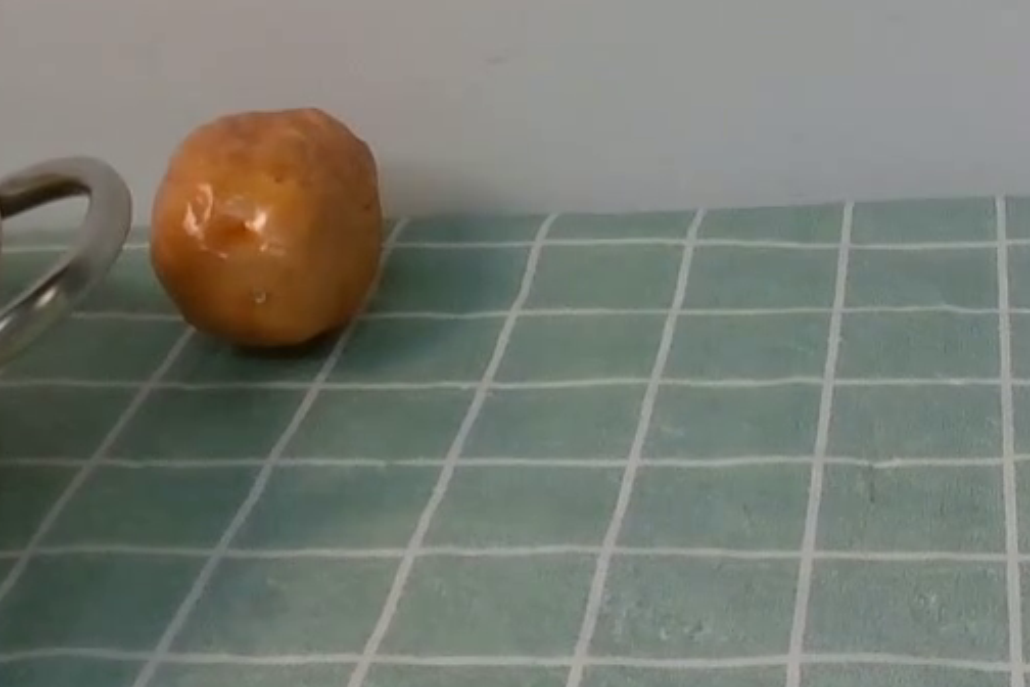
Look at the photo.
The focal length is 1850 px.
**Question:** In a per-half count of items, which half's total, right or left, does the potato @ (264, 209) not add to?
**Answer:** Right.

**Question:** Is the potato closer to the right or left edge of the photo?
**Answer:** Left.

